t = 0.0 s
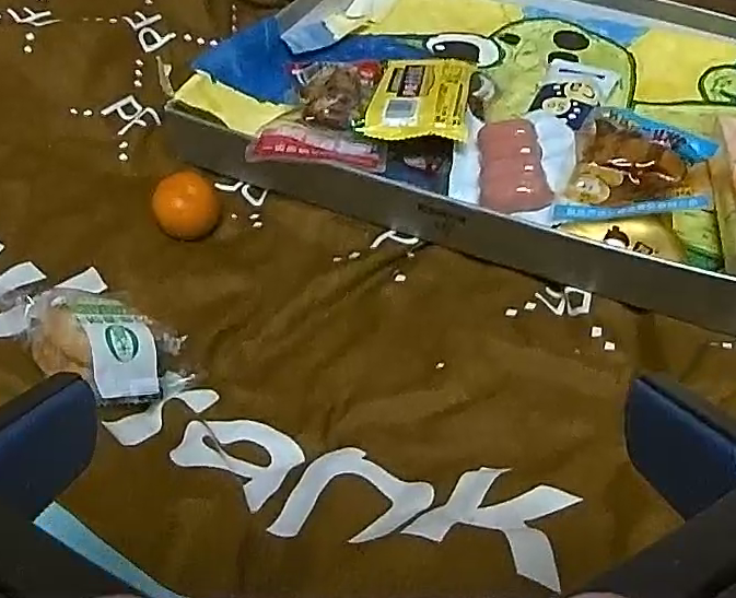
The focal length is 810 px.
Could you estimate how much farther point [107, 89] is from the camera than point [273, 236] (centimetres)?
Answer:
Estimated 6 centimetres.
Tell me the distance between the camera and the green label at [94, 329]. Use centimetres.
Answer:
Its depth is about 29 centimetres.
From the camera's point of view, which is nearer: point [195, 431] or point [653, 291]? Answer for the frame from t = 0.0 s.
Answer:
Point [195, 431] sits closer.
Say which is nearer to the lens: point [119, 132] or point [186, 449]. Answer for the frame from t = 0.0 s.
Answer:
That's point [186, 449].
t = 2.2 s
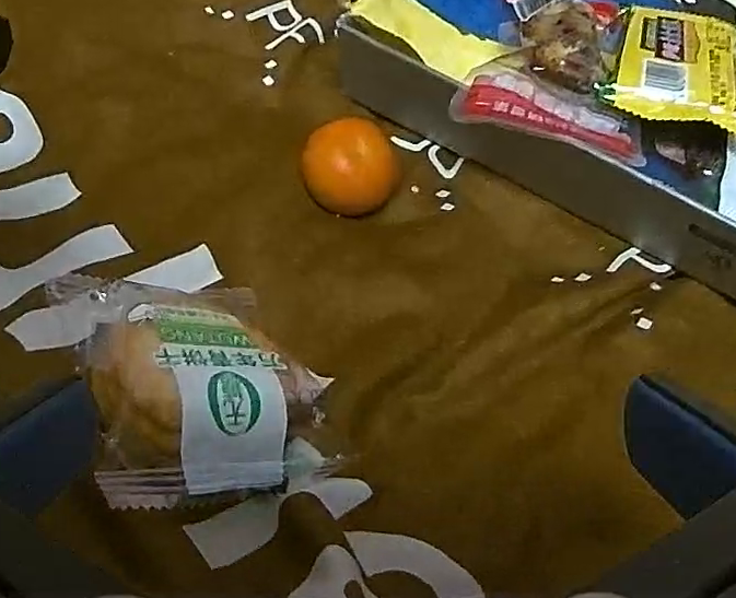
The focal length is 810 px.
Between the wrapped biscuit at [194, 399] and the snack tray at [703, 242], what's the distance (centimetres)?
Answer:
They're about 17 centimetres apart.
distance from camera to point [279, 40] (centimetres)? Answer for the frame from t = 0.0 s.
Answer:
The depth is 49 centimetres.
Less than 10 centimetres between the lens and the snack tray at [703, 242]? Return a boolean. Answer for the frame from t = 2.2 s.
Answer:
False
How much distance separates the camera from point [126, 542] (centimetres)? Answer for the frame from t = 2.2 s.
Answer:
17 centimetres, roughly.
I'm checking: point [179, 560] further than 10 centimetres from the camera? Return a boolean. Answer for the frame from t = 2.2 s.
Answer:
True
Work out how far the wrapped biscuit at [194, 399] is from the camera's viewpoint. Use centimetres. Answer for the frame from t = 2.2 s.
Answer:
The depth is 18 centimetres.
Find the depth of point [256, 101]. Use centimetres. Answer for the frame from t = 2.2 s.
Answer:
Depth: 32 centimetres.
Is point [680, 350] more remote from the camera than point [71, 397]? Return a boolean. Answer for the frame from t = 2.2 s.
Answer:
True
